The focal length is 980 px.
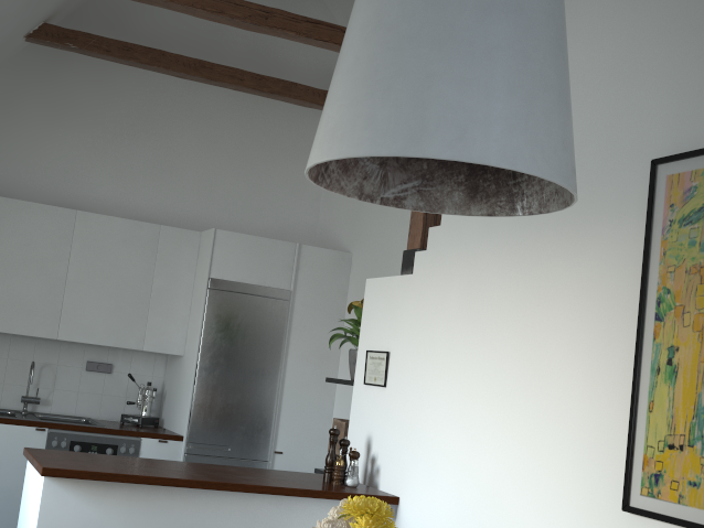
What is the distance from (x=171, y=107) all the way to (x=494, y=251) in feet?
13.0

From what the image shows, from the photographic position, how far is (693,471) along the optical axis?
9.90 ft

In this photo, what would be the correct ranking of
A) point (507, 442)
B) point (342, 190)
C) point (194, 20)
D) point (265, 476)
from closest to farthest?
point (342, 190) < point (507, 442) < point (265, 476) < point (194, 20)

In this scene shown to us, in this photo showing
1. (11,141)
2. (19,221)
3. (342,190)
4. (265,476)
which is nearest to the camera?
(342,190)

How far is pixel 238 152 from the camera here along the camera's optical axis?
7683mm

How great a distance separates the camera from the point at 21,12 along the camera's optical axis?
5871mm

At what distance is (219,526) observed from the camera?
4348 millimetres

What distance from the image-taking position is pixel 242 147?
25.3 ft

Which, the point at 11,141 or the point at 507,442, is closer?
the point at 507,442

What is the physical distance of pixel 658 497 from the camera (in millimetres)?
3131

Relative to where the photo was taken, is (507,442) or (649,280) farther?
(507,442)

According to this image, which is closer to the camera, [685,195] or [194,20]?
[685,195]

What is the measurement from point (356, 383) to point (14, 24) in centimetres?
313

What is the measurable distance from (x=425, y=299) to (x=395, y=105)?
256 centimetres

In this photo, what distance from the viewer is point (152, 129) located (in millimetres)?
7401

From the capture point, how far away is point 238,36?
25.4 ft

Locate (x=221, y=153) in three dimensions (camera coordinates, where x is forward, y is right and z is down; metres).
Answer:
(7.62, -1.03, -0.86)

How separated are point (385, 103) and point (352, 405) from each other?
323cm

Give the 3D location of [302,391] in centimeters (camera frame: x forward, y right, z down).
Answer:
(699, -35, 92)

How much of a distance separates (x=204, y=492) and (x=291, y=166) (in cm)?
397

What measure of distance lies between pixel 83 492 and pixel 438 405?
5.31ft

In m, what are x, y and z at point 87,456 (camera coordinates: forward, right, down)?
(4.59, -1.26, 0.92)

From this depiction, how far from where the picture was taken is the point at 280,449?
690 centimetres
